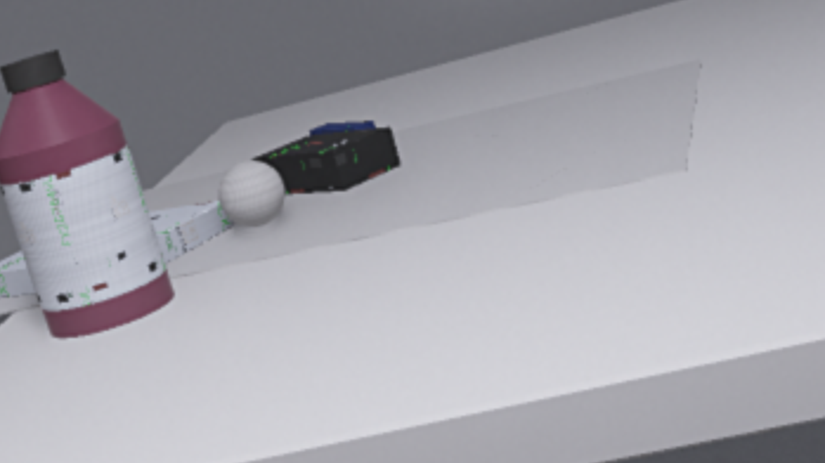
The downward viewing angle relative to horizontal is 13 degrees.
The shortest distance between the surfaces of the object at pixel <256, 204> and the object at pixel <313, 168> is 1.6 inches.
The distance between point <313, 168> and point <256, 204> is 3.0 inches.
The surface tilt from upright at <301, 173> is 0 degrees.
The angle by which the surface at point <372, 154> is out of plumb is 0 degrees.
